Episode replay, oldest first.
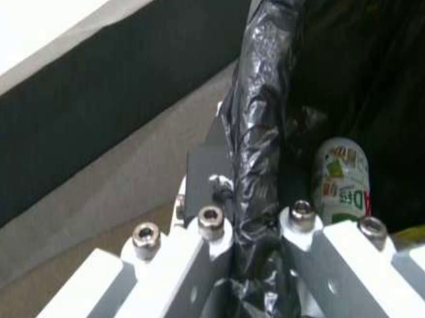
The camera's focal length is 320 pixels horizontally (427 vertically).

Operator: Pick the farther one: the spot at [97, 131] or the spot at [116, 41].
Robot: spot at [97, 131]
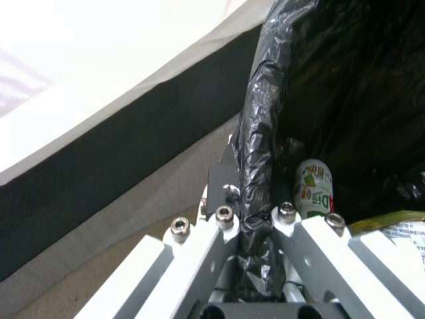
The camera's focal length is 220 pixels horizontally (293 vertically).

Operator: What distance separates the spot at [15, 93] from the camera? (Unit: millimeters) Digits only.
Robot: 203
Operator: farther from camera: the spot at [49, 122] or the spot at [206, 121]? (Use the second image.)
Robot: spot at [206, 121]
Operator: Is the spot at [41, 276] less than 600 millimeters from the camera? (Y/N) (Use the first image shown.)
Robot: Y
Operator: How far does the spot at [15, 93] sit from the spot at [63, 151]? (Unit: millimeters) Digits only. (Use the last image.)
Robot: 80
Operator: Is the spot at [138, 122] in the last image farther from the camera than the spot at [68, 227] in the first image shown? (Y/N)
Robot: N
